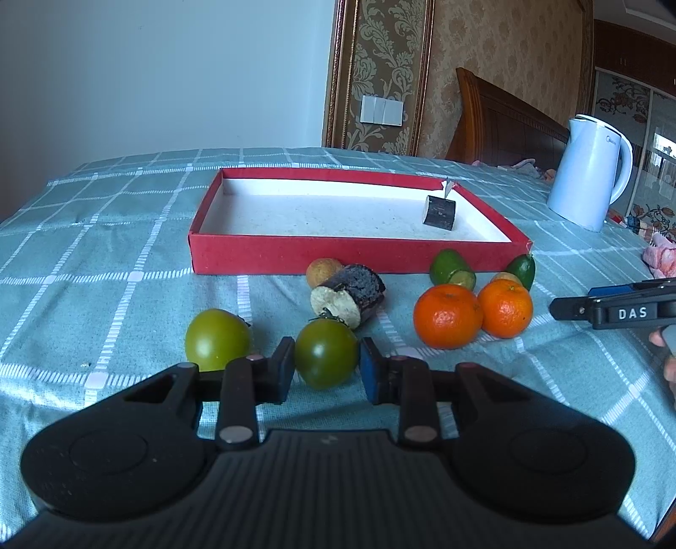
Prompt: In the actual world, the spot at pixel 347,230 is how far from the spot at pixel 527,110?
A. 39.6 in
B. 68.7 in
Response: B

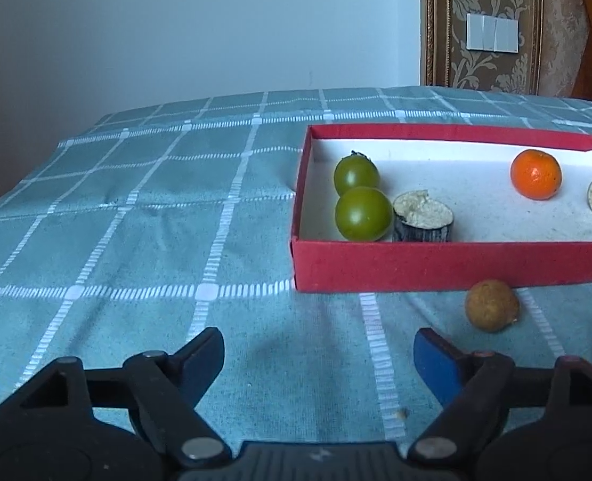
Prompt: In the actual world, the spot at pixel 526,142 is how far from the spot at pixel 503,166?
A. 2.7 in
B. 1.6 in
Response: B

